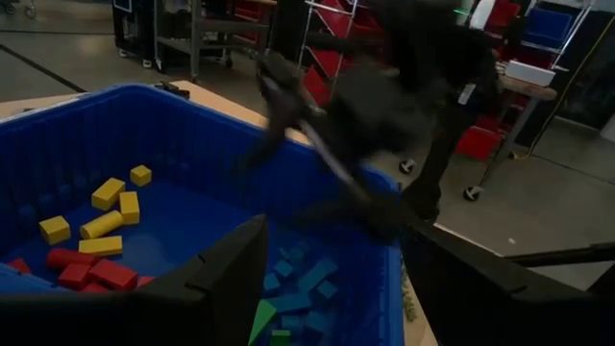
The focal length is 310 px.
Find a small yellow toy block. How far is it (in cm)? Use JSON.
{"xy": [129, 200], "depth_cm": 58.9}
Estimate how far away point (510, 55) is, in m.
3.311
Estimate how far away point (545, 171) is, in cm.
351.5
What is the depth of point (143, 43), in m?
3.395
